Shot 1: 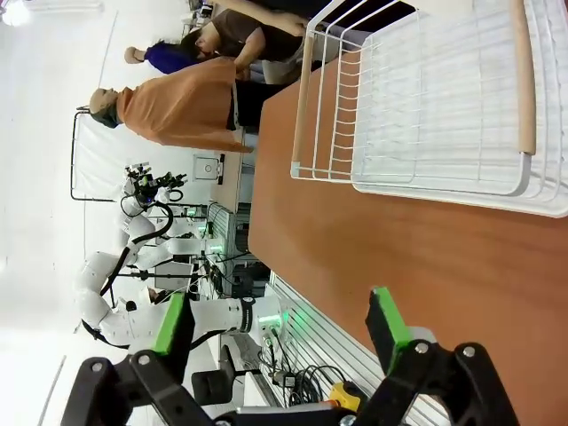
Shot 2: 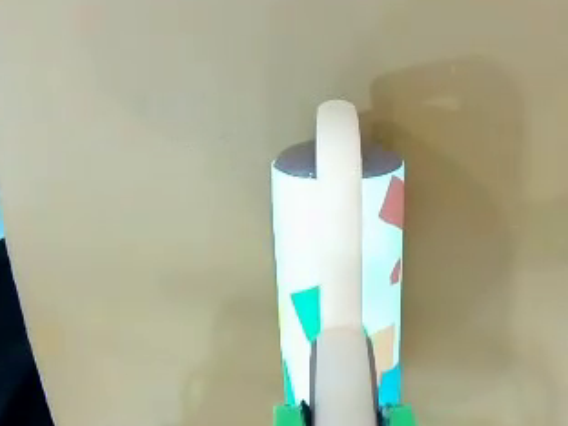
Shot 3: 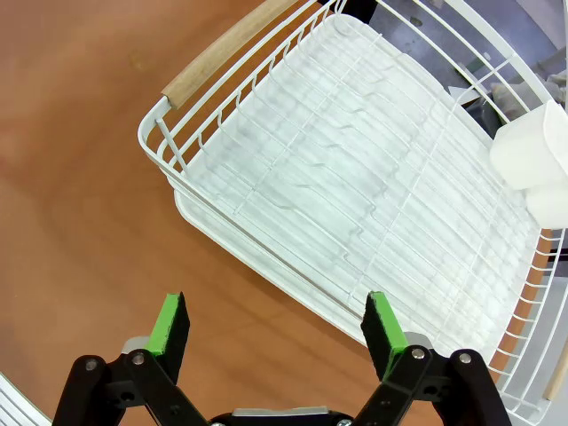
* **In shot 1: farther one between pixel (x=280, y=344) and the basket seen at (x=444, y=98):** pixel (x=280, y=344)
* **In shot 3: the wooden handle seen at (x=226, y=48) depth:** 19.3 centimeters
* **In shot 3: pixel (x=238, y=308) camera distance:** 29.4 centimeters
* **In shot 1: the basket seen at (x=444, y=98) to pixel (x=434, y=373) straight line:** 43.7 centimeters
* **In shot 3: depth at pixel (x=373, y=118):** 33.4 centimeters
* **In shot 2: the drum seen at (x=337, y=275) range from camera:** 16.4 centimeters
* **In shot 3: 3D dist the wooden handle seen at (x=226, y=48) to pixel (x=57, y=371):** 34.6 centimeters
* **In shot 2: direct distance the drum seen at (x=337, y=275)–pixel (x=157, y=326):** 18.1 centimeters
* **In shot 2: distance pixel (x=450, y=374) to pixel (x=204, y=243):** 11.9 centimeters
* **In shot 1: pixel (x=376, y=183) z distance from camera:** 56.1 centimeters
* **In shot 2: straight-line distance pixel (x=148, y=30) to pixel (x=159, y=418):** 21.0 centimeters
